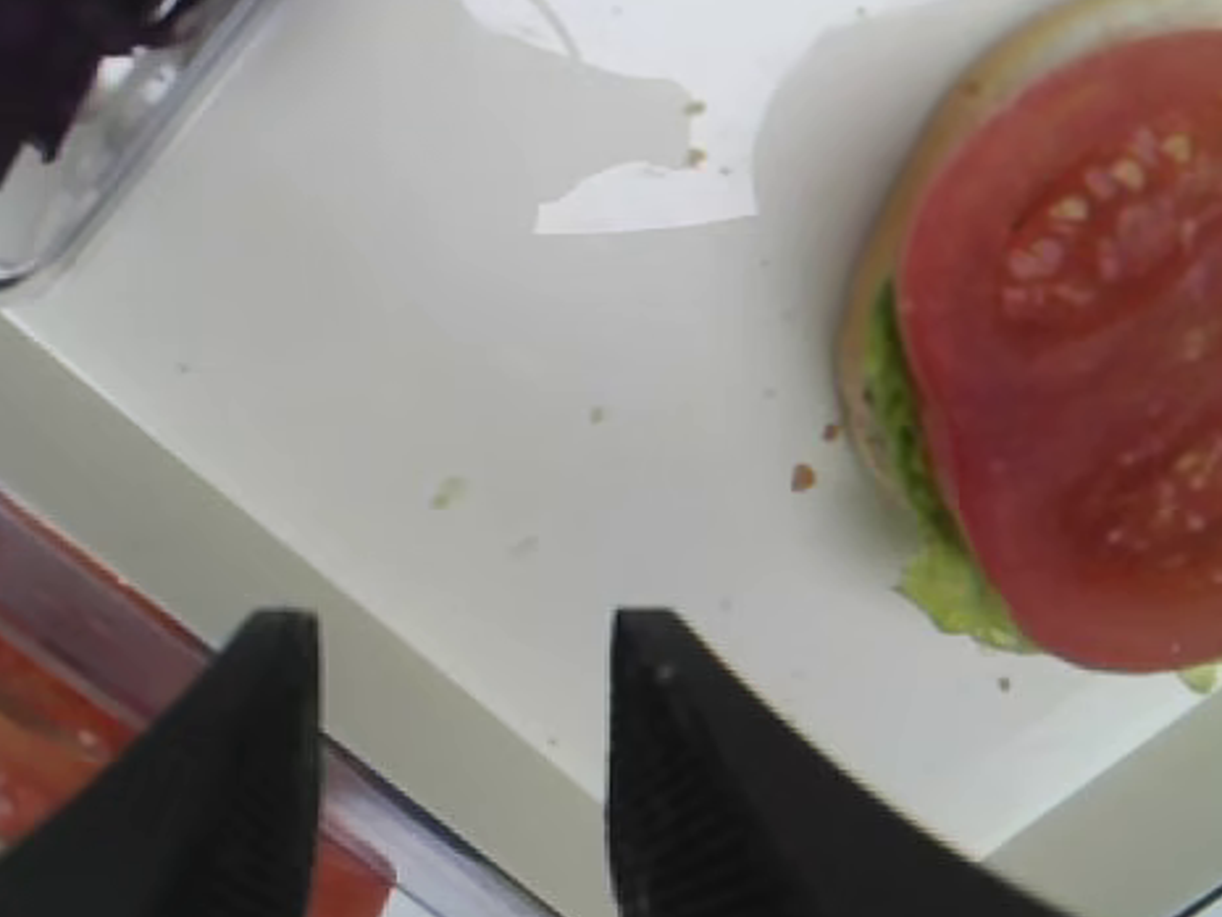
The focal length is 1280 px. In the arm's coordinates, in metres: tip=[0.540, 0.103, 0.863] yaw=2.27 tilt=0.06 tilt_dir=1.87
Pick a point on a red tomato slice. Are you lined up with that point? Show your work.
Red tomato slice: at (1099, 256)
Spot straight below the gripper: (430, 393)
Gap right in the picture ≈ 0.081 m
Gap up in the picture ≈ 0.028 m
Picture right, in the arm's axes = (cos(yaw), sin(yaw)) = (cos(2.27), sin(2.27)) = (-0.644, 0.765)
Picture up, in the arm's axes = (-sin(yaw), cos(yaw)) = (-0.765, -0.644)
Move = gap right × picture right + gap up × picture up = 0.081 × (-0.644, 0.765) + 0.028 × (-0.765, -0.644) = (-0.074, 0.044) m
Goal = tip + move = (0.540, 0.103) + (-0.074, 0.044) = (0.466, 0.147) m
Length of the move = √((-0.074)² + 0.044²) = 0.086 m
Lined up (within 0.02 m)? 0.086 ≥ 0.02, so no
